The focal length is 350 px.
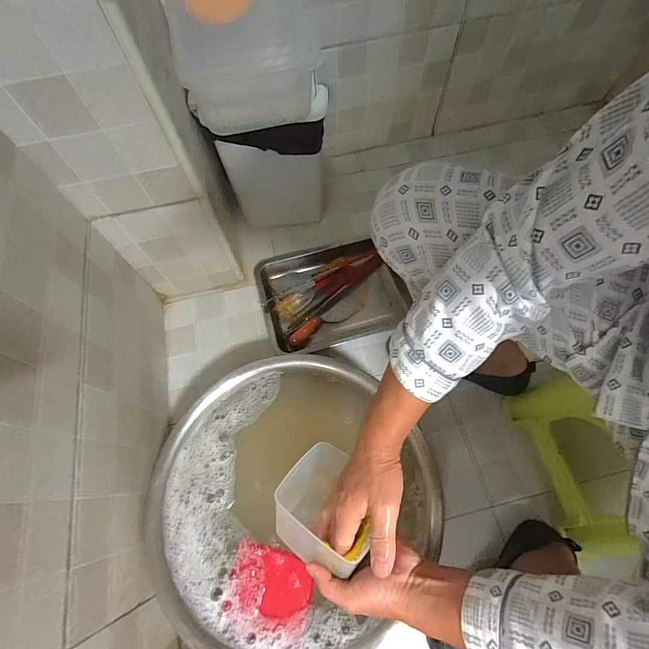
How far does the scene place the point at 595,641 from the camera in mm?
267

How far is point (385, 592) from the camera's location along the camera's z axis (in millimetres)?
383

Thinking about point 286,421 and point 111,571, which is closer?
point 111,571

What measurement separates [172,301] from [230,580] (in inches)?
23.47

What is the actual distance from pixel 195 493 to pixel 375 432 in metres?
0.359

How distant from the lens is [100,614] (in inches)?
17.15

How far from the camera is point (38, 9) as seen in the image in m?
0.361

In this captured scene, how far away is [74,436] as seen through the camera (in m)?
0.460

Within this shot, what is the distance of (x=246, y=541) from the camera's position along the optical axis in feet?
1.790

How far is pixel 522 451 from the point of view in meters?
0.699

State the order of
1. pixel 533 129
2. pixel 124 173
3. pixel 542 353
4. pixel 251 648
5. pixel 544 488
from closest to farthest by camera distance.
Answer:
pixel 542 353 → pixel 251 648 → pixel 124 173 → pixel 544 488 → pixel 533 129

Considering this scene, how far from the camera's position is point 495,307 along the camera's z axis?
0.320 m

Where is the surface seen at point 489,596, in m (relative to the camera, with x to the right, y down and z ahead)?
(0.154, 0.255, 0.331)

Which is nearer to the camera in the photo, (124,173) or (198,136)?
(124,173)

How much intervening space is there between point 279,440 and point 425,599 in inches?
12.72

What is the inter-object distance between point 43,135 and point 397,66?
79.5 cm

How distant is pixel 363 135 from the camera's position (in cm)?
101.3

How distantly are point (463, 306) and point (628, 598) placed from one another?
10.47 inches

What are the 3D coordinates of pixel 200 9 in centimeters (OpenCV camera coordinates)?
(-22.9, -57.9, 65.1)

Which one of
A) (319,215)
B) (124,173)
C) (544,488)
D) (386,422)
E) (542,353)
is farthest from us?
(319,215)

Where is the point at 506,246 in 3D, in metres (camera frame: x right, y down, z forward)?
(0.152, -0.065, 0.295)

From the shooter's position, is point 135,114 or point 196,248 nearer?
point 135,114

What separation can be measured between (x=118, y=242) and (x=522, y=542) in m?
0.901
